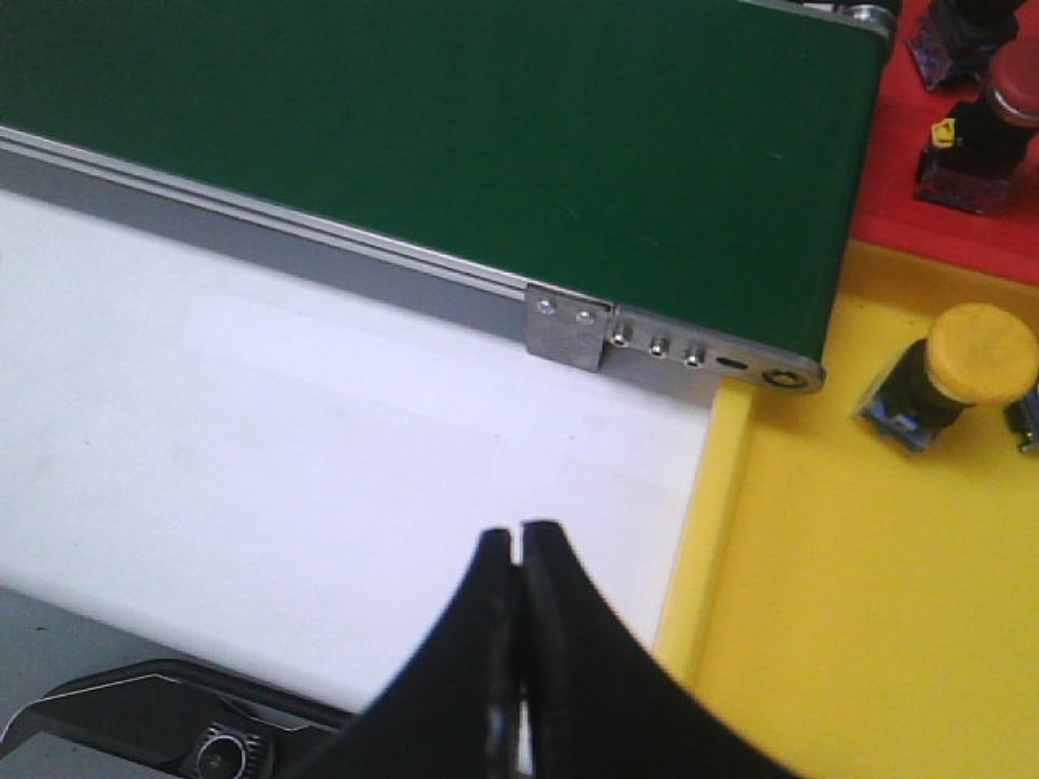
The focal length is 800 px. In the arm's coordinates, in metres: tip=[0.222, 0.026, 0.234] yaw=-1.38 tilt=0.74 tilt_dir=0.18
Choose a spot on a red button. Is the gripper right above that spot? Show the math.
Red button: pixel (1015, 64)
Going straight down, the gripper lands at: (527, 655)
Gap right in the picture ≈ 0.199 m
Gap up in the picture ≈ 0.216 m
Picture right, in the arm's axes = (cos(yaw), sin(yaw)) = (cos(-1.38), sin(-1.38)) = (0.190, -0.982)
Picture up, in the arm's axes = (-sin(yaw), cos(yaw)) = (0.982, 0.190)
Move = gap right × picture right + gap up × picture up = 0.199 × (0.190, -0.982) + 0.216 × (0.982, 0.190) = (0.250, -0.154) m
New position = tip + move = (0.222, 0.026) + (0.250, -0.154) = (0.472, -0.128) m
Distance to move = √(0.250² + (-0.154)²) = 0.294 m
Lined up (within 0.02 m)? 0.294 ≥ 0.02, so no
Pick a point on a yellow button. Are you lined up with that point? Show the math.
Yellow button: pixel (982, 352)
Going straight down, the gripper lands at: (527, 655)
Gap right in the picture ≈ 0.161 m
Gap up in the picture ≈ 0.094 m
Picture right, in the arm's axes = (cos(yaw), sin(yaw)) = (cos(-1.38), sin(-1.38)) = (0.190, -0.982)
Picture up, in the arm's axes = (-sin(yaw), cos(yaw)) = (0.982, 0.190)
Move = gap right × picture right + gap up × picture up = 0.161 × (0.190, -0.982) + 0.094 × (0.982, 0.190) = (0.123, -0.140) m
New position = tip + move = (0.222, 0.026) + (0.123, -0.140) = (0.345, -0.114) m
Distance to move = √(0.123² + (-0.140)²) = 0.186 m
Lined up (within 0.02 m)? 0.186 ≥ 0.02, so no
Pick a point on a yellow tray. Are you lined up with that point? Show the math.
Yellow tray: pixel (853, 607)
Going straight down, the gripper lands at: (527, 655)
Gap right in the picture ≈ 0.131 m
Gap up in the picture ≈ 0.016 m
Picture right, in the arm's axes = (cos(yaw), sin(yaw)) = (cos(-1.38), sin(-1.38)) = (0.190, -0.982)
Picture up, in the arm's axes = (-sin(yaw), cos(yaw)) = (0.982, 0.190)
Move = gap right × picture right + gap up × picture up = 0.131 × (0.190, -0.982) + 0.016 × (0.982, 0.190) = (0.041, -0.126) m
New position = tip + move = (0.222, 0.026) + (0.041, -0.126) = (0.263, -0.100) m
Distance to move = √(0.041² + (-0.126)²) = 0.133 m
Lined up (within 0.02 m)? 0.133 ≥ 0.02, so no
